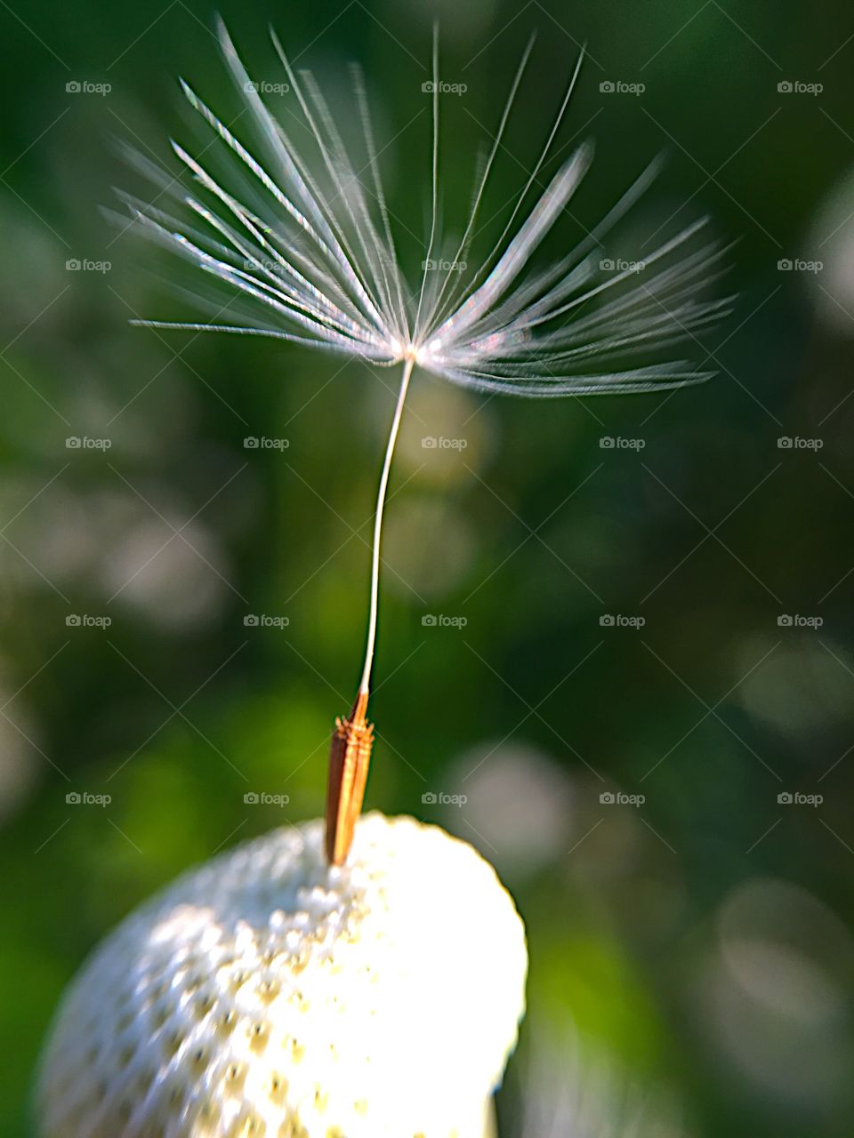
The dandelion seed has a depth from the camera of 0.031 metres.
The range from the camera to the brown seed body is 0.026 metres.
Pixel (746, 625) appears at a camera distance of 0.039 metres.
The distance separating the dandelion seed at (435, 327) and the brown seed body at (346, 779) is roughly 0.011 metres.
